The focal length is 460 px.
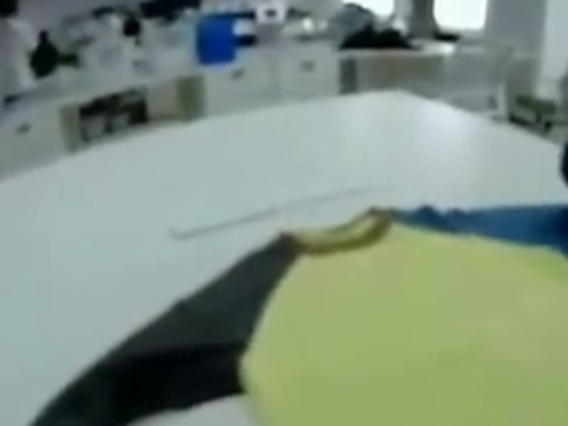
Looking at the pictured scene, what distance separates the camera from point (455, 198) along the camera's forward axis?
1.892 feet

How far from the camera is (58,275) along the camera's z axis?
0.51 m

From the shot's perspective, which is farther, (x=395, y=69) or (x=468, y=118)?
(x=395, y=69)

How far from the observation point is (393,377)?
305 mm

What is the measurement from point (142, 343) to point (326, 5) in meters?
6.71

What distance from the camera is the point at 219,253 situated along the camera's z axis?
501mm

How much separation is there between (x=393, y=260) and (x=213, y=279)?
0.18 metres

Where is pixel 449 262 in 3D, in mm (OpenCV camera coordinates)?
(165, 48, 435)

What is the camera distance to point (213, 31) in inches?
92.12

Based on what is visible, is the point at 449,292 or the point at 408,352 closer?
the point at 408,352

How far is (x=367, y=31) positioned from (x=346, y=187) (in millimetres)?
2381

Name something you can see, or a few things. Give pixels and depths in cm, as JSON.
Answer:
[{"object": "yellow shirt", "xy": [468, 414], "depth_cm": 26.1}, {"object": "dark grey sleeve", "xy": [123, 394], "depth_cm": 32.4}, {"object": "brown collar", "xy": [339, 234], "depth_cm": 49.7}]

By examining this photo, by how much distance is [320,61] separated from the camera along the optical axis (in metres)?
2.53

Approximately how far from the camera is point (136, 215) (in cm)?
62.9

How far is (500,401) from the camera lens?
0.866 ft

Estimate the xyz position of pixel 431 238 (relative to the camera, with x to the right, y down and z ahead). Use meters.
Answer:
(0.161, 0.027, 0.479)

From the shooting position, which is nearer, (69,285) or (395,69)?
(69,285)

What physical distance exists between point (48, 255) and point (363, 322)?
44.0 cm
